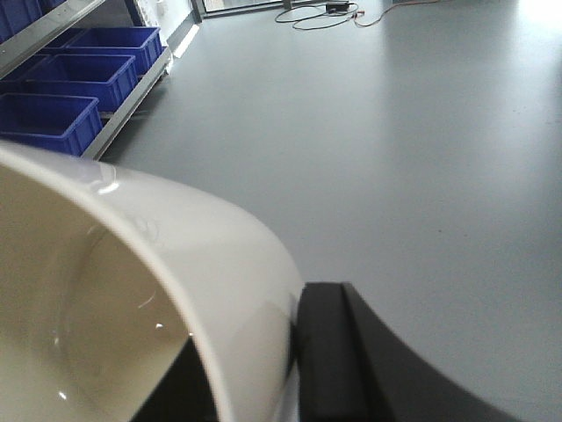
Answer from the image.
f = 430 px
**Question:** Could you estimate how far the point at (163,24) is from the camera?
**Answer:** around 313.4 cm

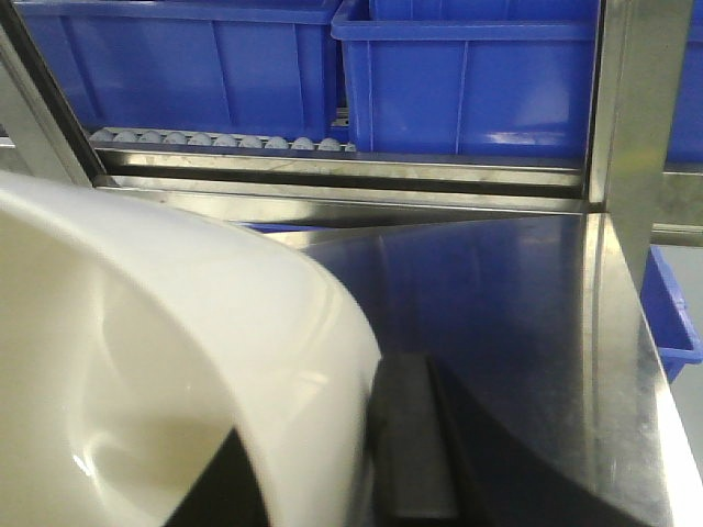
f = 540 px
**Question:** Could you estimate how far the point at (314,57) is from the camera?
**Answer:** around 64.6 cm

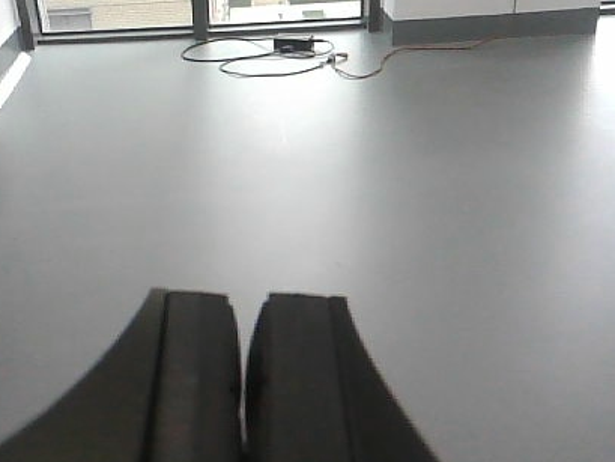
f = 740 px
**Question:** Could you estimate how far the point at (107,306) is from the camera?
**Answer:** around 160.2 cm

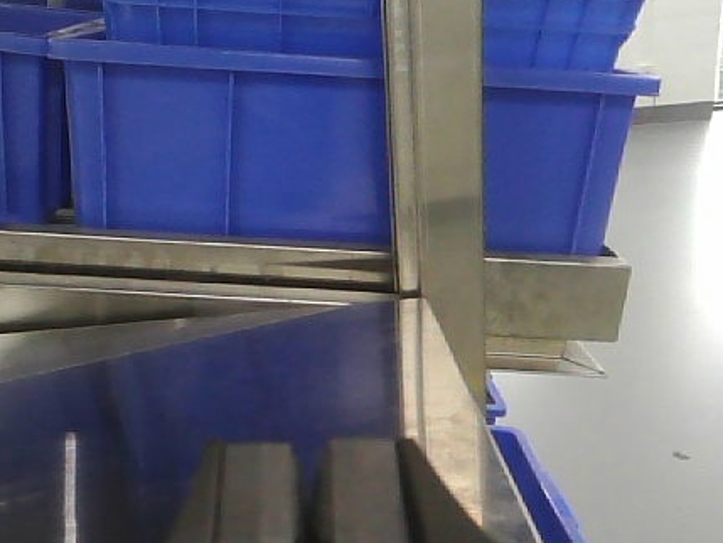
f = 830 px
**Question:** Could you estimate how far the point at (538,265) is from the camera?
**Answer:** around 65.7 cm

